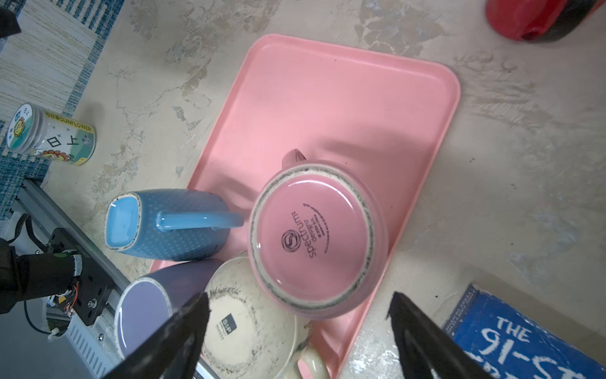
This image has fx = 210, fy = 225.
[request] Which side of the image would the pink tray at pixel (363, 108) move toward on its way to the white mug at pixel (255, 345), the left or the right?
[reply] left
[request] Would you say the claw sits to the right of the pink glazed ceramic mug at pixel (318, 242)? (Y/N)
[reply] N.
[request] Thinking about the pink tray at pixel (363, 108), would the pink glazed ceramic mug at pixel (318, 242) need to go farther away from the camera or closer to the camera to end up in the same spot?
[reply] farther
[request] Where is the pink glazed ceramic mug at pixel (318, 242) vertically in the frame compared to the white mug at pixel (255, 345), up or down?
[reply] up
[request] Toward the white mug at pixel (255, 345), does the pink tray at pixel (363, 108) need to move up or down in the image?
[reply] down
